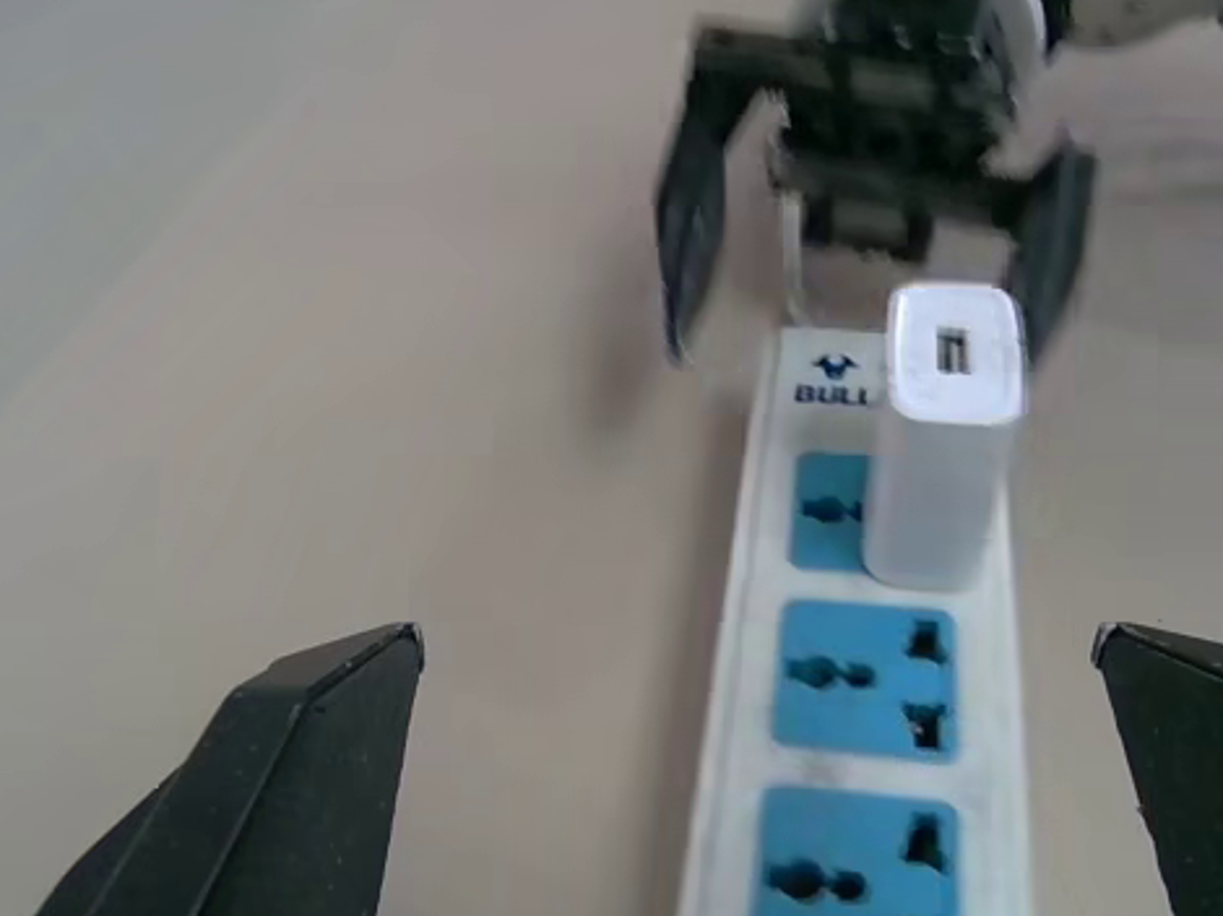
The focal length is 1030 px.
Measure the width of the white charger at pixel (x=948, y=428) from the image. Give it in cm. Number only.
2.3
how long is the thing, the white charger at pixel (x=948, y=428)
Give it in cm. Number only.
5.9
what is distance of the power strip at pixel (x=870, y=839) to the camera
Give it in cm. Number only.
17.7
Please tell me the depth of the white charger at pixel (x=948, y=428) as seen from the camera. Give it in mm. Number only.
176
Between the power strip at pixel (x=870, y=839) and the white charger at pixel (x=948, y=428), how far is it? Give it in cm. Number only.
7.2
